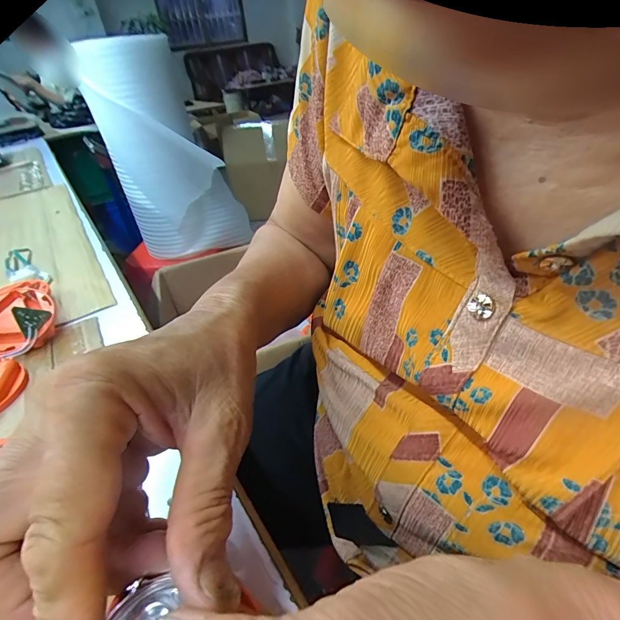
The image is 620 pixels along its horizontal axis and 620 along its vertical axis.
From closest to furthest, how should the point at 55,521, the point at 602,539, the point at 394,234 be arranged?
the point at 55,521 < the point at 602,539 < the point at 394,234

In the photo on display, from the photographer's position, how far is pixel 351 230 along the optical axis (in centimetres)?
24.4

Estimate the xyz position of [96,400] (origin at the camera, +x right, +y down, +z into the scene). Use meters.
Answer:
(-0.069, 0.029, 0.120)

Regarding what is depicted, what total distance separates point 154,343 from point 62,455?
0.156 ft

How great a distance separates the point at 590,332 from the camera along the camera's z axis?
0.149 meters

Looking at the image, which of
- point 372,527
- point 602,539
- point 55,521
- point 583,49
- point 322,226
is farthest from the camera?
point 322,226

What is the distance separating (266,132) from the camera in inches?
93.44

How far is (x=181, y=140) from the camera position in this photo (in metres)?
0.961

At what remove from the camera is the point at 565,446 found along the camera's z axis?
0.513ft

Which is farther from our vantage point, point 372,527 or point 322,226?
point 322,226

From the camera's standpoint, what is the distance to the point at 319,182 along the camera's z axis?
0.298 meters

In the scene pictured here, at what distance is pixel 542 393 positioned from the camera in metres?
0.157

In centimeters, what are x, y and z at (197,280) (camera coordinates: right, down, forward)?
(-26.2, -6.8, 85.9)

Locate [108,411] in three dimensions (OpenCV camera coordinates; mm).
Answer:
(-66, 33, 121)

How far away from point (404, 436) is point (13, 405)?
0.268 meters

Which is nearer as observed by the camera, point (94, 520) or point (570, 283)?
point (94, 520)

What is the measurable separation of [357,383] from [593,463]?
5.60 inches

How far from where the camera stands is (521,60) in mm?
144

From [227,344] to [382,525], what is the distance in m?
0.183

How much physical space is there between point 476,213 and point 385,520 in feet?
0.676

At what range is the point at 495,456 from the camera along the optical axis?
0.189 meters

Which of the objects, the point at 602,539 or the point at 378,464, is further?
the point at 378,464

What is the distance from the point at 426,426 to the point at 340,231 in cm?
15.2
